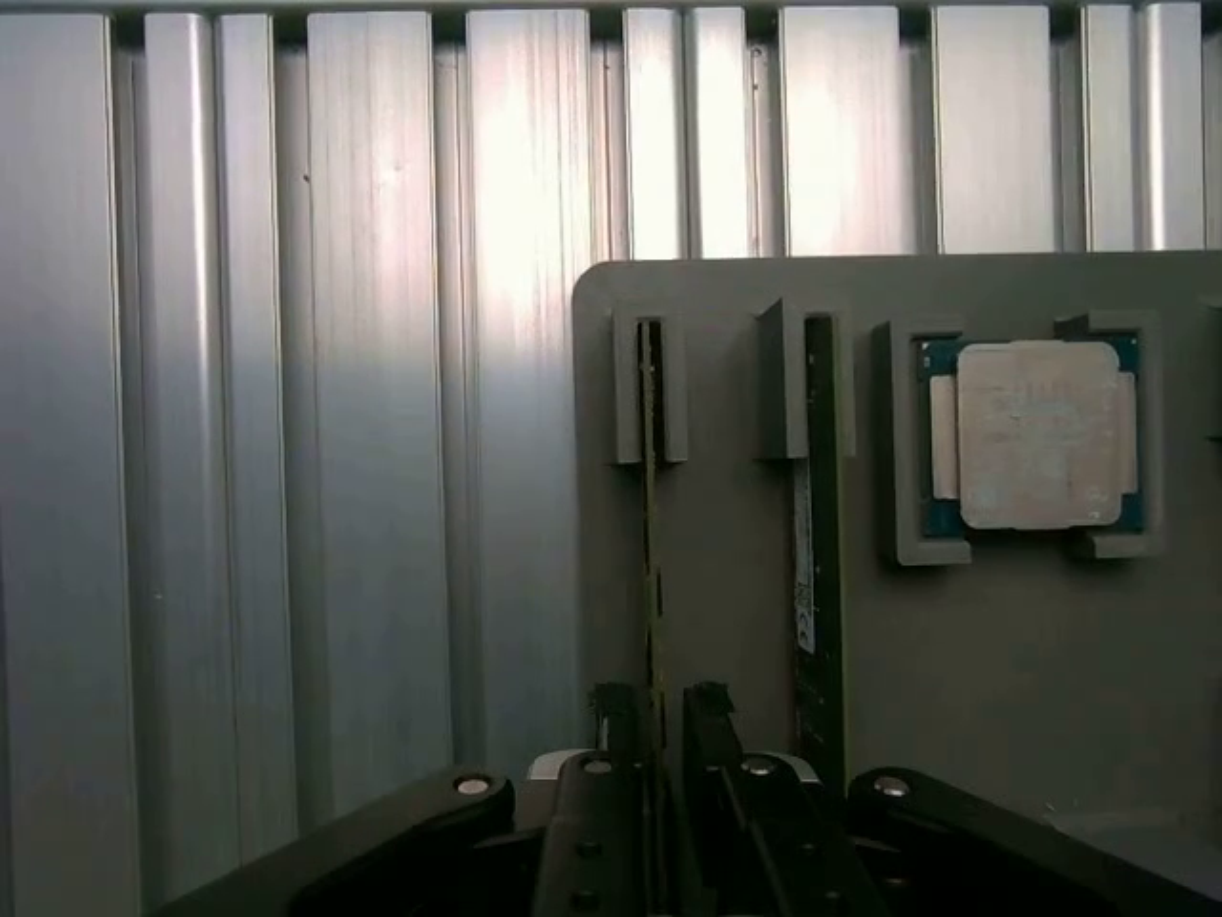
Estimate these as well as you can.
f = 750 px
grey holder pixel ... 1012,652
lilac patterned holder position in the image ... lilac patterned holder not found
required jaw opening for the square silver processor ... 4.0 cm
